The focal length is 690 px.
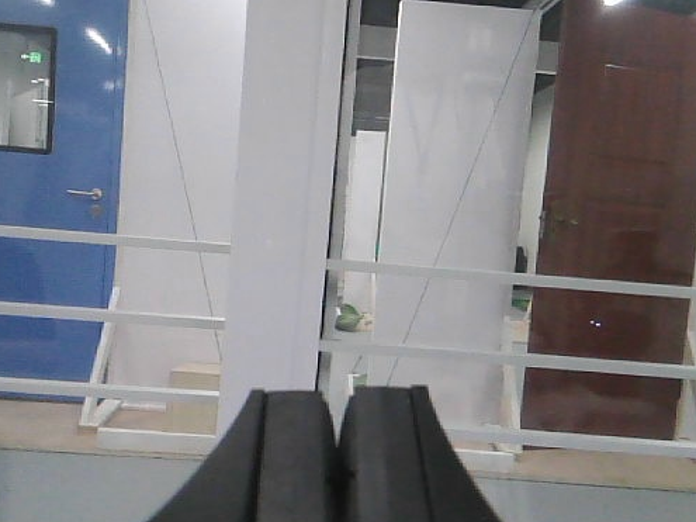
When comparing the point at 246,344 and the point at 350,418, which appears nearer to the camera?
the point at 350,418

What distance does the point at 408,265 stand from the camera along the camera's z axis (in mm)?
578

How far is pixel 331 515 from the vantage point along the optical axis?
3.22 inches

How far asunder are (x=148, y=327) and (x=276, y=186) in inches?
6.37

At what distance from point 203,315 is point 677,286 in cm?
38.7

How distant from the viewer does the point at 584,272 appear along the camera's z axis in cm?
56.1

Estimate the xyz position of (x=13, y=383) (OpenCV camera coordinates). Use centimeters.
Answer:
(-26.5, 9.7, 54.8)

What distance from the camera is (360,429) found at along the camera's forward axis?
96 mm

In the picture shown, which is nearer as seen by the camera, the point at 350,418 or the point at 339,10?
the point at 350,418

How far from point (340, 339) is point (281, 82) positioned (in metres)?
0.21

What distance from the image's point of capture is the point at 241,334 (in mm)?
539

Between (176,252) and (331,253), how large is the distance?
0.424 ft

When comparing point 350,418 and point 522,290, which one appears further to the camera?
point 522,290

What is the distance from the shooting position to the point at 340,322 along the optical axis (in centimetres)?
57.9

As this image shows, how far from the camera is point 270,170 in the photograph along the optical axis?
0.52 meters

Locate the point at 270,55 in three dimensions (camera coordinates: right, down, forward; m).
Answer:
(-0.059, -0.156, 0.527)

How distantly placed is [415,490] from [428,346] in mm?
502

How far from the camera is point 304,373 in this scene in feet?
1.80

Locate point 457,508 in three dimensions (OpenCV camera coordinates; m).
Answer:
(0.013, 0.029, 0.082)

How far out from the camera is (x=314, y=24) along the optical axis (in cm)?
52.6

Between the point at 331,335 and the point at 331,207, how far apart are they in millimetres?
107
